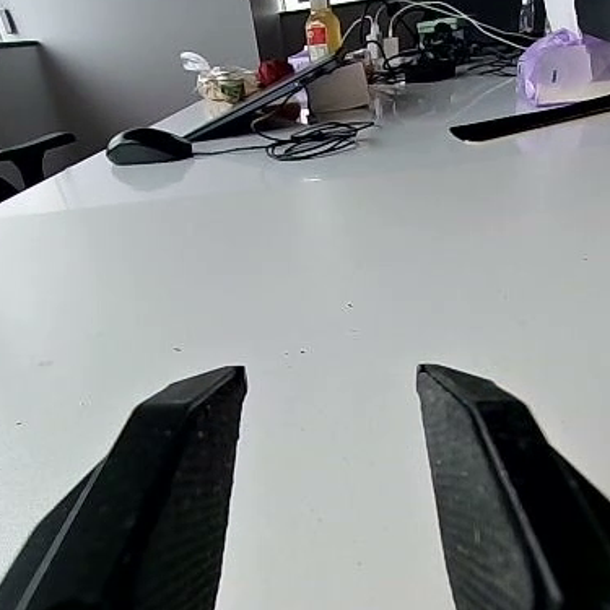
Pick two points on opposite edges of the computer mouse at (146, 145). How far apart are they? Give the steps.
Actual size ~ 10.5 cm
Opposite edges: (106, 148), (188, 142)
Size in the image = sqrt((188 - 106)**2 + (148 - 142)**2) = 82 px
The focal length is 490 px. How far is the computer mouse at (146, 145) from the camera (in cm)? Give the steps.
Distance from the camera = focal length * actual size / size in the image = 490 * 10.5 / 82 = 62.7 cm
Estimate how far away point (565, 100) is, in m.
0.54
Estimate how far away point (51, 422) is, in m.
0.19
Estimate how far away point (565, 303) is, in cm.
21.1
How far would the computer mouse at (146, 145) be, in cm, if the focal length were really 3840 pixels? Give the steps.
Distance from the camera = focal length * actual size / size in the image = 3840 * 10.5 / 82 = 491.7 cm
